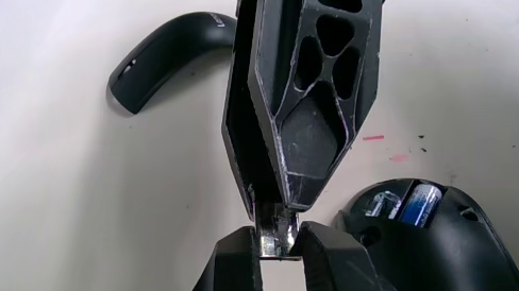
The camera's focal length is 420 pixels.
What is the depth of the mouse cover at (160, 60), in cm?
30.5
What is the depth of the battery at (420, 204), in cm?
16.8
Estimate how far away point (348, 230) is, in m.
0.186
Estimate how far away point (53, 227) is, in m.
0.251
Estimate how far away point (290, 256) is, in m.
0.096
